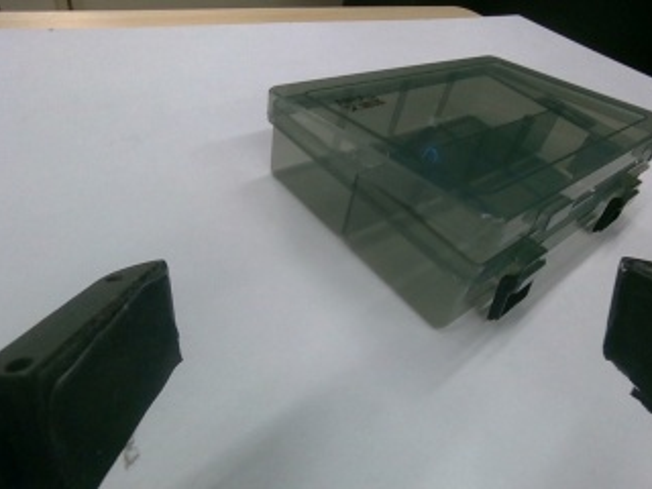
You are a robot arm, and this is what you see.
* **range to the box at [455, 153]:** 23.7 cm
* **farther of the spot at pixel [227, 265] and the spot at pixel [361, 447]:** the spot at pixel [227, 265]
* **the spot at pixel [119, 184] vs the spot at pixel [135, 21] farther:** the spot at pixel [135, 21]
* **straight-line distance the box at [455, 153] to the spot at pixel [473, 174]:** 3.6 cm
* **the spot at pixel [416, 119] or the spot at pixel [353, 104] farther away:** the spot at pixel [416, 119]
